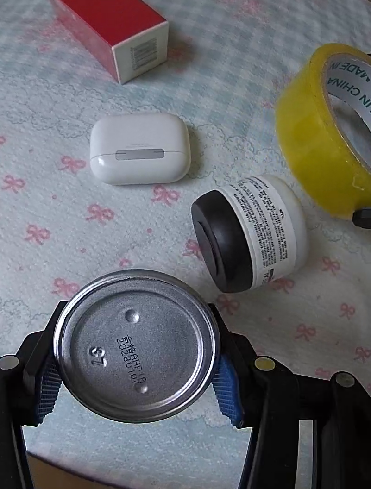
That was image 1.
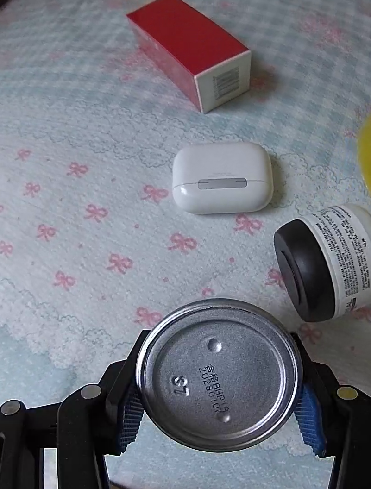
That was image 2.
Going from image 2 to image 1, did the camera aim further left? no
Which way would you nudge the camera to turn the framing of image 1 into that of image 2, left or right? left
